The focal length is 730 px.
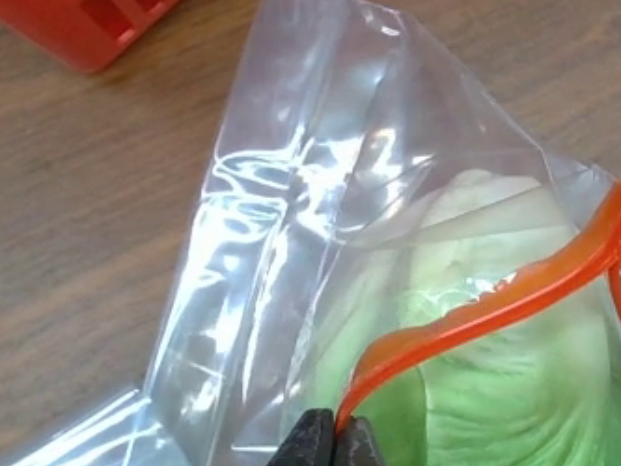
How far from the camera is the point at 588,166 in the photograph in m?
0.270

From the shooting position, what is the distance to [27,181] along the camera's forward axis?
28.6cm

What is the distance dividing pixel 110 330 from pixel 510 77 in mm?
180

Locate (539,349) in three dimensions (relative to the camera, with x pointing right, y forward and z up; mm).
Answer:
(56, 172, -28)

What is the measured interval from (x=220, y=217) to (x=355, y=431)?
162 millimetres

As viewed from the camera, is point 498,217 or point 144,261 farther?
point 144,261

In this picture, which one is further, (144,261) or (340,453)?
(144,261)

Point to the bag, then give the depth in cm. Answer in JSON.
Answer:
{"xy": [310, 140], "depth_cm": 28.2}

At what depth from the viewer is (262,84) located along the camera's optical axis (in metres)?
0.288

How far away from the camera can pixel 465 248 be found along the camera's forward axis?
0.639 feet

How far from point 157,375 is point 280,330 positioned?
4.9cm

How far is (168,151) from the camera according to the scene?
285 millimetres

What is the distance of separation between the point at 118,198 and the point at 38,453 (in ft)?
0.324

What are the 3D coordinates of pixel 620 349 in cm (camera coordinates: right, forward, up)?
(8.0, 17.9, -3.0)

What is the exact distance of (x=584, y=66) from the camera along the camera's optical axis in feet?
0.932

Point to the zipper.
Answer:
[515,293]

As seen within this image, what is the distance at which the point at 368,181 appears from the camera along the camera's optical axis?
0.274m

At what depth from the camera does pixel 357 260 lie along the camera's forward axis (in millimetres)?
259

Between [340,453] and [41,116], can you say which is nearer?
[340,453]
